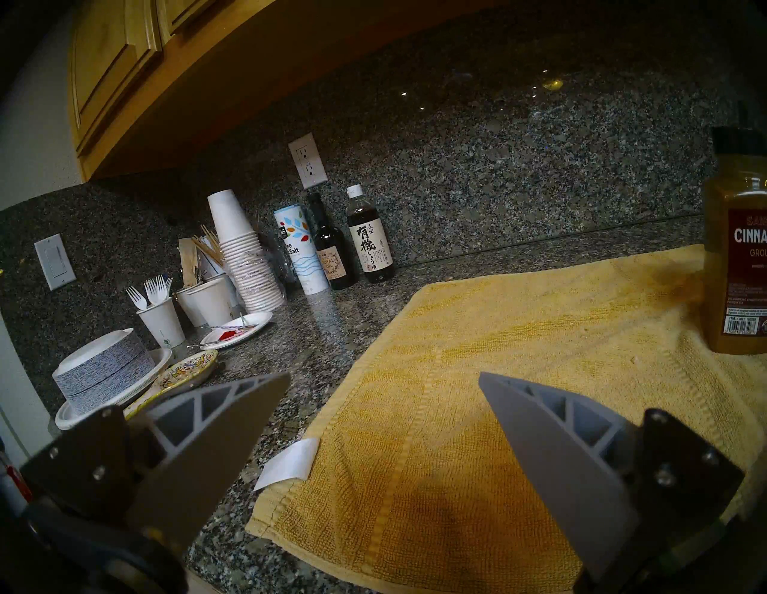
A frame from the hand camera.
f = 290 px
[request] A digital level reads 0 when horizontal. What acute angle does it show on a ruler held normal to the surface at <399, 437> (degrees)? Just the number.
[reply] 88
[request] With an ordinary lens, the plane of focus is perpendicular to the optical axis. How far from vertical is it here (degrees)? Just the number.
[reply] 19
